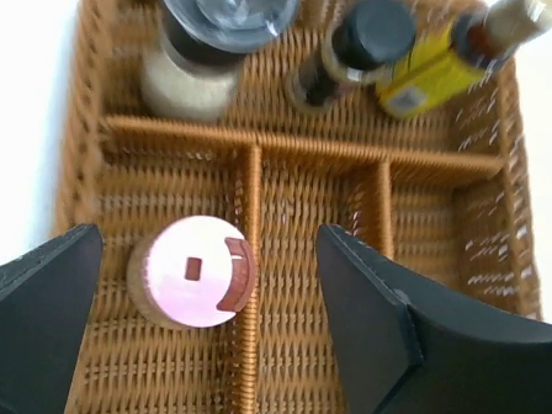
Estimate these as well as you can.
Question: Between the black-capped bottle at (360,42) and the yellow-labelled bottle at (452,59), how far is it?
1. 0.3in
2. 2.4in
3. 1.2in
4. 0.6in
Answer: 2.

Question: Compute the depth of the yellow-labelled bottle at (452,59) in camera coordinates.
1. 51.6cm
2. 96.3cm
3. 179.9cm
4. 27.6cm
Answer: 4.

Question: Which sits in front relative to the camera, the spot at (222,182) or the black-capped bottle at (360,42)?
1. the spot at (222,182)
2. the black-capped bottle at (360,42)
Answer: 2.

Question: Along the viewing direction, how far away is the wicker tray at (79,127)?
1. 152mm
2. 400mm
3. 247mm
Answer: 3.

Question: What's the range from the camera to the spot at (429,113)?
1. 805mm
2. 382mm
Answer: 2.

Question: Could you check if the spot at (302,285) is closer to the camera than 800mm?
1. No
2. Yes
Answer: 2.

